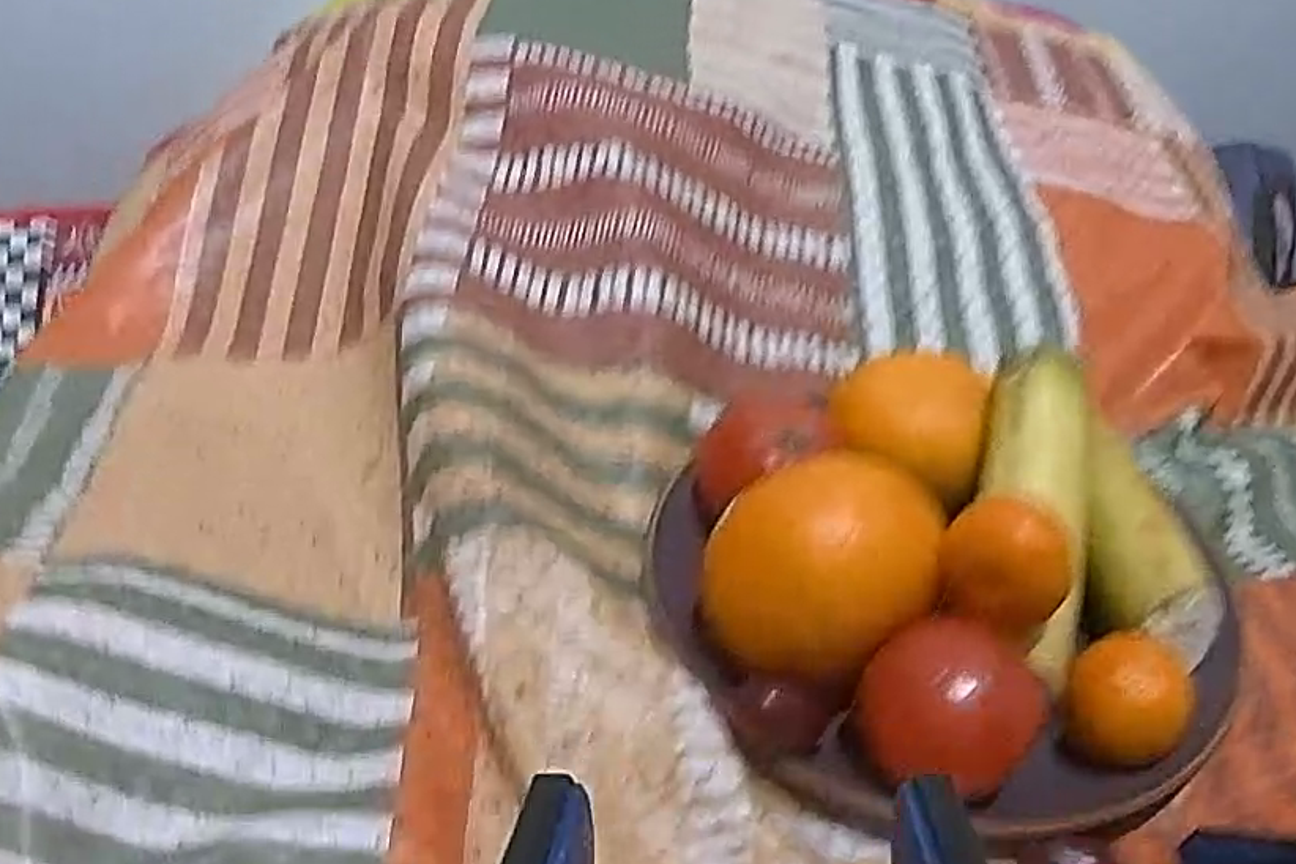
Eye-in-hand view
Q: Does the width of the tomato located at (951,702) fall short of 6 cm?
(A) Yes
(B) No
A: (A)
Q: left or right: which way must the tomato located at (951,702) shift to be centred horizontally in the frame?
(A) left
(B) right
A: (A)
